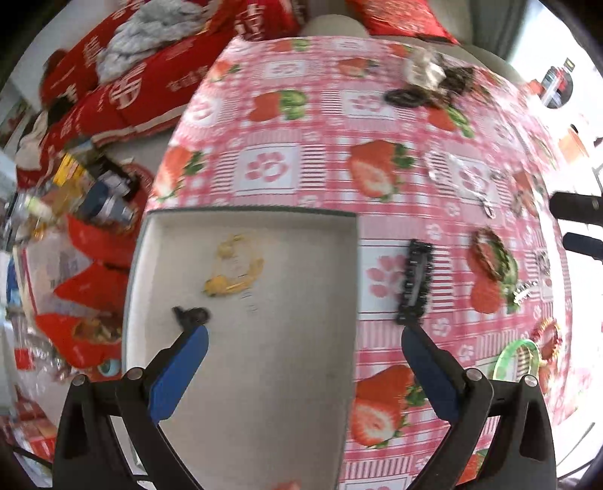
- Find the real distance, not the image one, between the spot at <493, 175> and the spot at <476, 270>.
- approx 14.6 centimetres
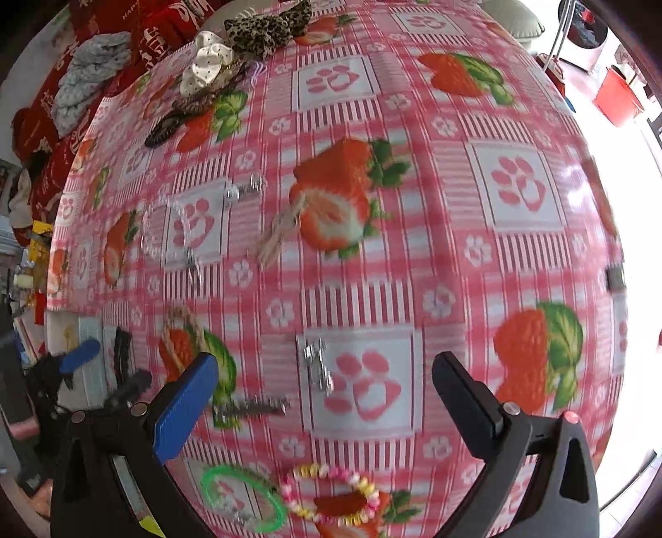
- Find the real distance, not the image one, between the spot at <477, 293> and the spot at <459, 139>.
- approx 10.8 centimetres
